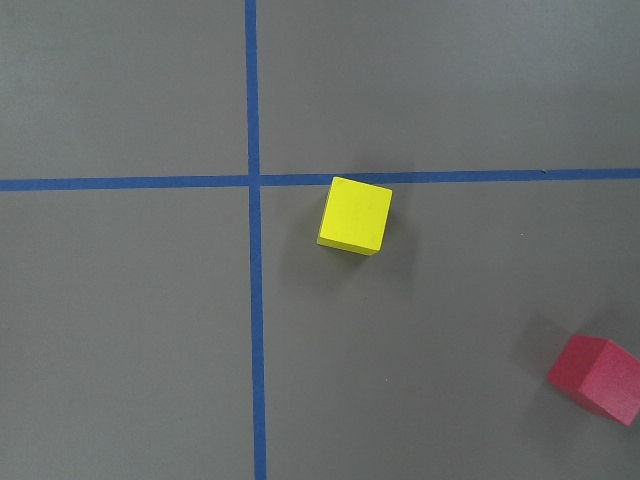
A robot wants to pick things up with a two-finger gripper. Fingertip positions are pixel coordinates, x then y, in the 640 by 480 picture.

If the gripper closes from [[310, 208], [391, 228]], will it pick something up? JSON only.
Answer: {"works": true}

